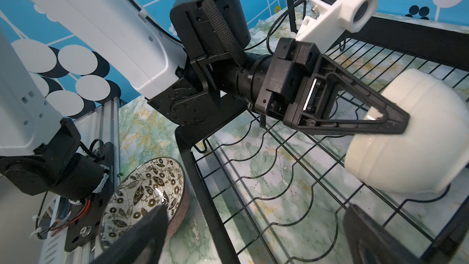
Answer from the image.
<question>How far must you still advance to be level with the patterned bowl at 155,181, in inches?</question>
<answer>6.0 in</answer>
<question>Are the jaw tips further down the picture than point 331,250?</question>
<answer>No</answer>
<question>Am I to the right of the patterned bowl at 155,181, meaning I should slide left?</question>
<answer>Yes</answer>
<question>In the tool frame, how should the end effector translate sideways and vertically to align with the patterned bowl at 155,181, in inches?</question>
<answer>6.1 in to the left, 5.5 in down</answer>
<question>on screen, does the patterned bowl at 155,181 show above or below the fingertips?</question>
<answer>Above</answer>
